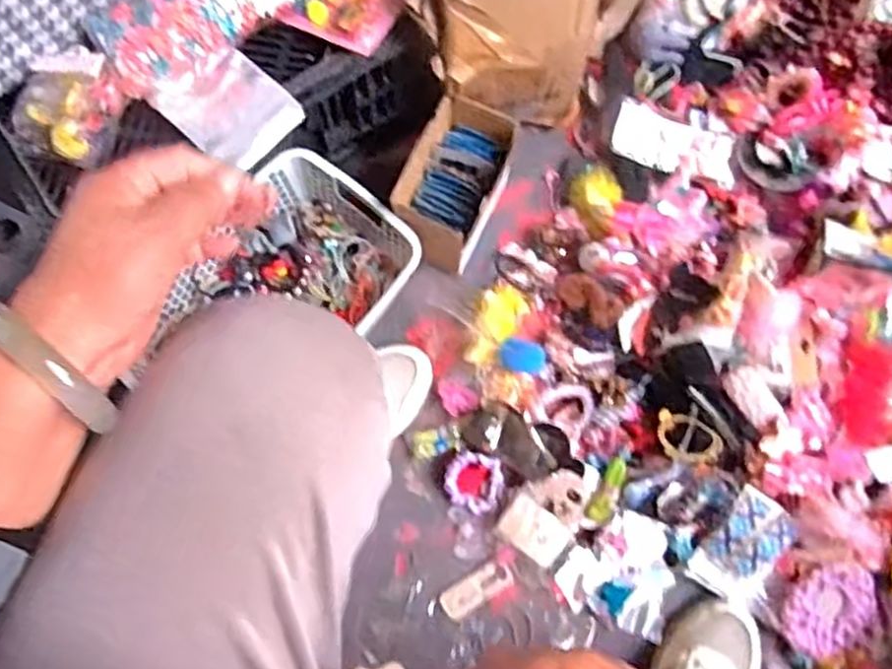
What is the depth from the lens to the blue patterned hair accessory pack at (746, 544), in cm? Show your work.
Opposite edges: (775, 501), (714, 594)
True size across the line of sight ≈ 11.0 cm
Size in pixels = √((775 - 714)² + (594 - 501)²) = 111 px
Focal length ≈ 730 px
Depth = focal length × true size / size in pixels = 730 × 11.0 / 111 = 72.3 cm
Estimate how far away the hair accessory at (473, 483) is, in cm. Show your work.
Opposite edges: (473, 451), (474, 516)
True size across the line of sight ≈ 6.7 cm
Size in pixels = √((474 - 473)² + (516 - 451)²) = 65 px
Depth = focal length × true size / size in pixels = 730 × 6.7 / 65 = 75.2 cm
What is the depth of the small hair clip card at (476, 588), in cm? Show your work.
Opposite edges: (441, 612), (511, 568)
True size across the line of sight ≈ 8.4 cm
Size in pixels = √((511 - 441)² + (612 - 568)²) = 83 px
Depth = focal length × true size / size in pixels = 730 × 8.4 / 83 = 73.9 cm
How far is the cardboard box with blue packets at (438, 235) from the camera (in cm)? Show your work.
Opposite edges: (485, 107), (423, 259)
True size across the line of sight ≈ 17.9 cm
Size in pixels = √((485 - 423)² + (259 - 107)²) = 164 px
Depth = focal length × true size / size in pixels = 730 × 17.9 / 164 = 79.7 cm
